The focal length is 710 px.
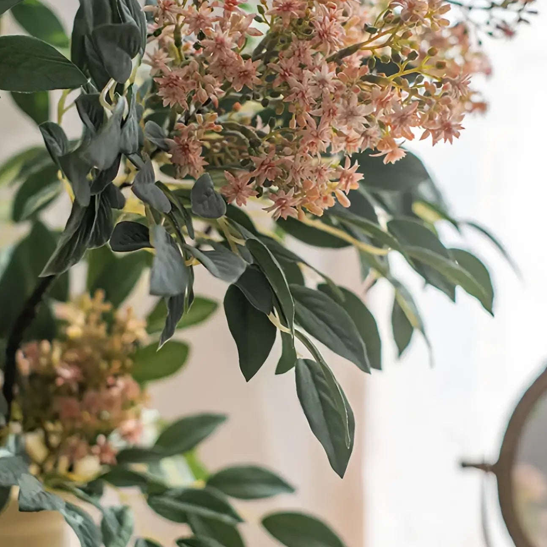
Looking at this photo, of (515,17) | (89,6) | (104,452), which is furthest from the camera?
(515,17)

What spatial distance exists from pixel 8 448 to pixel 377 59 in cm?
38

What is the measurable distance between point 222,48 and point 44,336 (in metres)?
0.37

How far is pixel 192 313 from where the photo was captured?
65 cm

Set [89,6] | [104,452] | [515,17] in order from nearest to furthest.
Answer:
1. [89,6]
2. [104,452]
3. [515,17]

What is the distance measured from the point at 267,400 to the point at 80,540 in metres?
0.50

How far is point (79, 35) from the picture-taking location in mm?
381

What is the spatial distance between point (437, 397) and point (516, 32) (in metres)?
0.45

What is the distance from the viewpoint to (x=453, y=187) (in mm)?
815

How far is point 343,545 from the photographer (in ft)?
1.83

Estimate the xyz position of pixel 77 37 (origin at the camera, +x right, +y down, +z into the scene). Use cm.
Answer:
(-11, -13, 38)

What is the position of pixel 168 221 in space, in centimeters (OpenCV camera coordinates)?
(-5, -3, 35)

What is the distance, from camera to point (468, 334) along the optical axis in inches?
31.6

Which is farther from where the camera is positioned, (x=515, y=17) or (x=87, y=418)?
(x=515, y=17)

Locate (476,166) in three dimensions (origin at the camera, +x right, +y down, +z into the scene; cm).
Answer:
(23, -12, 80)

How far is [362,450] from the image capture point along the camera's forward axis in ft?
2.75

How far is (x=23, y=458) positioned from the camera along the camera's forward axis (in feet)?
1.68

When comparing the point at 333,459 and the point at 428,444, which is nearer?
the point at 333,459

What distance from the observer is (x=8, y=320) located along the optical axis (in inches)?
23.7

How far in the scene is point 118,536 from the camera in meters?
0.48

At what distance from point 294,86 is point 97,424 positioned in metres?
0.35

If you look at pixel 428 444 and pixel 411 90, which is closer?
pixel 411 90

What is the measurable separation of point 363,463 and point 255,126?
53 cm
